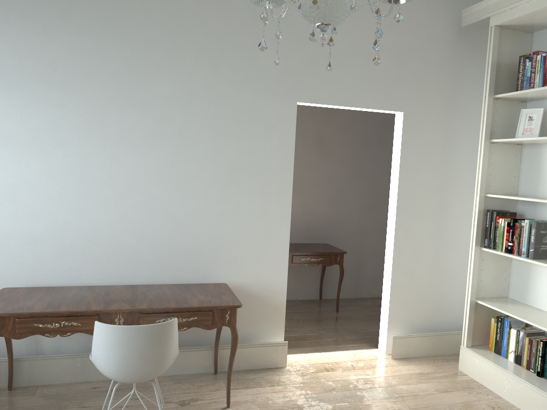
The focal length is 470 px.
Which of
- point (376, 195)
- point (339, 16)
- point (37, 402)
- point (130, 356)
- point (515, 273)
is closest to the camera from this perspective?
point (339, 16)

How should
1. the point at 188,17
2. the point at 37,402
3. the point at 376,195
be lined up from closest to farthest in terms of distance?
the point at 37,402
the point at 188,17
the point at 376,195

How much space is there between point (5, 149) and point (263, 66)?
1.80 meters

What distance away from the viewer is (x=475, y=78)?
3.96 metres

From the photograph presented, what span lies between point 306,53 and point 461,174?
1.68 metres

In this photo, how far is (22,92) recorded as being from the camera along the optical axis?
9.87 ft

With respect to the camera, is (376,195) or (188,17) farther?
(376,195)

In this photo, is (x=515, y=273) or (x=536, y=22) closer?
(x=536, y=22)

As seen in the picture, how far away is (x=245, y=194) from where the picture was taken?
3.48m

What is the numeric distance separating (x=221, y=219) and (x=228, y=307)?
0.79 m

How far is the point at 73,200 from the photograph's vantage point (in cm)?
316

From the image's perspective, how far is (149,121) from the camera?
3.24 meters

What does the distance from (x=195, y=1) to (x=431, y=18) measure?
73.9 inches

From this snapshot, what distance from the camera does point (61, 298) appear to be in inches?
111

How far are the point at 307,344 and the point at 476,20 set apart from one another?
9.63ft

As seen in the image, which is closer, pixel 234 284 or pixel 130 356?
pixel 130 356

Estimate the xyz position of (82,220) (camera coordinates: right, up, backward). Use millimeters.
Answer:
(-1283, -102, -3182)

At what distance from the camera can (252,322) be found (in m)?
3.60

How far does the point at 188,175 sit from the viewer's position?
335cm

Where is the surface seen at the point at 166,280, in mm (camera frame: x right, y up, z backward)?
(-764, -535, -3380)

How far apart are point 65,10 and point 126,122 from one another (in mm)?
782

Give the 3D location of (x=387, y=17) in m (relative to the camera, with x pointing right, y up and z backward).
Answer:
(0.88, 1.45, -3.67)

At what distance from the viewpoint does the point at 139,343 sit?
7.62 ft
